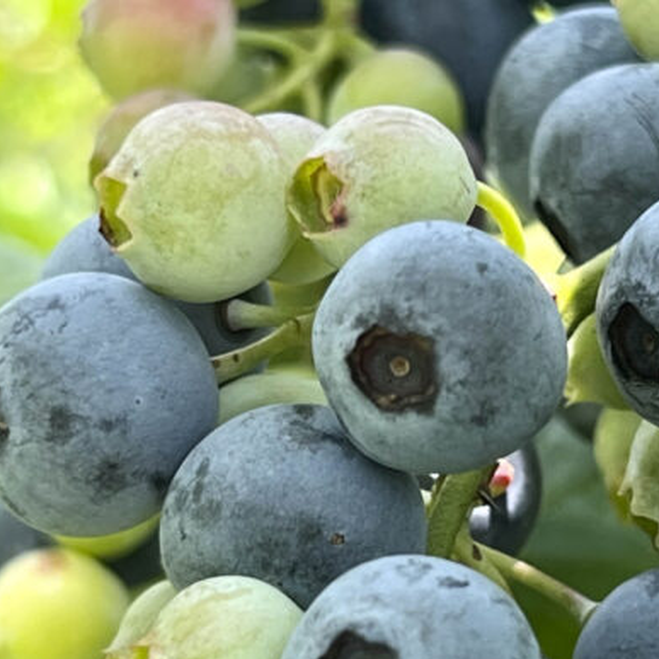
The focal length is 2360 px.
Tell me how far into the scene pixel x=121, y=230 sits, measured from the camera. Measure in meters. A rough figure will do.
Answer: 0.15
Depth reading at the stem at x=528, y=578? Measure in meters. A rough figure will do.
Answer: 0.16
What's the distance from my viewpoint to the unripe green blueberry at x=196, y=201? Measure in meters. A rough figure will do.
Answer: 0.15
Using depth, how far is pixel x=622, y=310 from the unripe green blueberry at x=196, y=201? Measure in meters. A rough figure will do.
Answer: 0.03
